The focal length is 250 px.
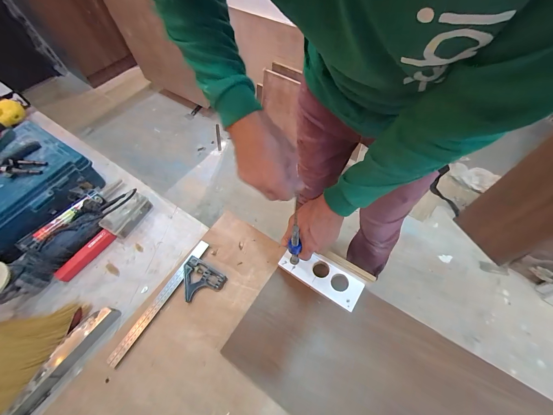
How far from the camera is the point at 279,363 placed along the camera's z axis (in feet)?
1.61

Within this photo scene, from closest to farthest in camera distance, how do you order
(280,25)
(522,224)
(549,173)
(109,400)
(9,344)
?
(109,400) → (9,344) → (549,173) → (522,224) → (280,25)

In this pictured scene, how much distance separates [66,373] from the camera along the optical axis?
52.7 cm

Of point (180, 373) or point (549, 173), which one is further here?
point (549, 173)

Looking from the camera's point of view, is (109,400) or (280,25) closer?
(109,400)

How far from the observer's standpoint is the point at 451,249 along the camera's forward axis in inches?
46.66

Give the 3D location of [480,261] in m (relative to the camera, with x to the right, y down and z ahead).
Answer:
(0.939, 0.246, 1.140)

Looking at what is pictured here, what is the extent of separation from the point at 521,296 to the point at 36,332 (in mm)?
1664

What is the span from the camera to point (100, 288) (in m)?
0.62

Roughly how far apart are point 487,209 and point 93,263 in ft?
4.89

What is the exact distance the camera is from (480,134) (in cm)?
25.0

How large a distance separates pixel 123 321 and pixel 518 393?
0.78 metres

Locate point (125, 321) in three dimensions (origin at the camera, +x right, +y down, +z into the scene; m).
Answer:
(-0.344, 0.258, 0.563)

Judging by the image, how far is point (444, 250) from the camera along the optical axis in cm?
118.7

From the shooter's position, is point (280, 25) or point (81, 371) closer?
point (81, 371)

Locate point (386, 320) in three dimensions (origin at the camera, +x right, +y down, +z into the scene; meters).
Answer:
(0.234, 0.239, 0.527)

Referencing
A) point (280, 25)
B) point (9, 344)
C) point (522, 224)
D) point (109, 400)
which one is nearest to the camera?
point (109, 400)

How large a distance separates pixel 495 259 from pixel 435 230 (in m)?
0.27

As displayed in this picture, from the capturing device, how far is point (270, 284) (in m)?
0.56

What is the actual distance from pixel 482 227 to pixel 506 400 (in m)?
0.93

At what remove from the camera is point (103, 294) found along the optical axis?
610mm

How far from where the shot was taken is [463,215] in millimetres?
1186

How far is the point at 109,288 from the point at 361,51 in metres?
0.72
